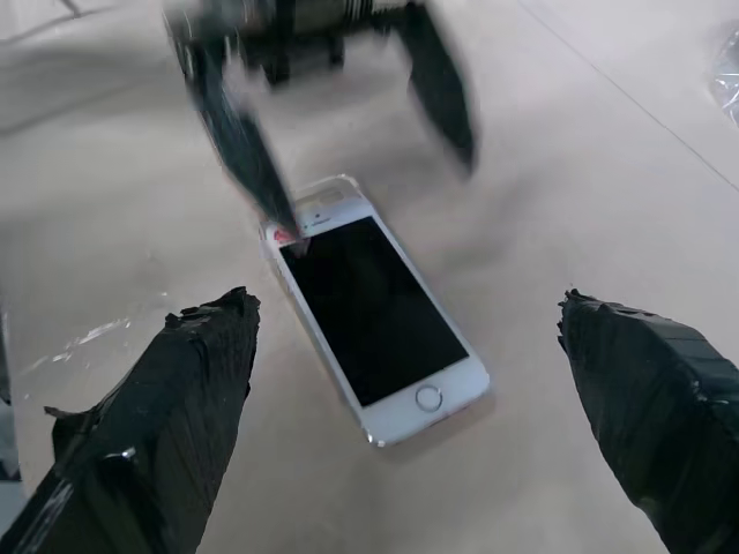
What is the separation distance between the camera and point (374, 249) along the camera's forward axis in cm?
22.5

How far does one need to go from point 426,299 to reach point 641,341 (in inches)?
5.43

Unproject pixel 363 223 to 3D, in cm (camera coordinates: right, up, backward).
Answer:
(0.0, 2.7, -23.4)

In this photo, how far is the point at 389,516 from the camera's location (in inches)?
6.60

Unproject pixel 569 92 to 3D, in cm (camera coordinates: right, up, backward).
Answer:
(13.9, 12.4, -30.5)

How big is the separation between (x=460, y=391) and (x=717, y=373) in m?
0.131

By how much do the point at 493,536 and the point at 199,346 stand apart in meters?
0.141

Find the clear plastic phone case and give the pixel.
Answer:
(327,186)

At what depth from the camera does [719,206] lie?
0.257 meters

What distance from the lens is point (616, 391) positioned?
79 mm

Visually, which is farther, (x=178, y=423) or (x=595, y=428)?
(x=595, y=428)

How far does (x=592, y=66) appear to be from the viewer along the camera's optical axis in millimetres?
319

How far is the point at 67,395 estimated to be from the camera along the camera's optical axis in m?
0.191

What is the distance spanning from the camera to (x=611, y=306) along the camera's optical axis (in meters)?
0.087

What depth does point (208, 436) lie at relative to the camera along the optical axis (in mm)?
72

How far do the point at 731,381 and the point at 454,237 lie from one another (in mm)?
185

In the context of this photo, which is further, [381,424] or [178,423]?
[381,424]
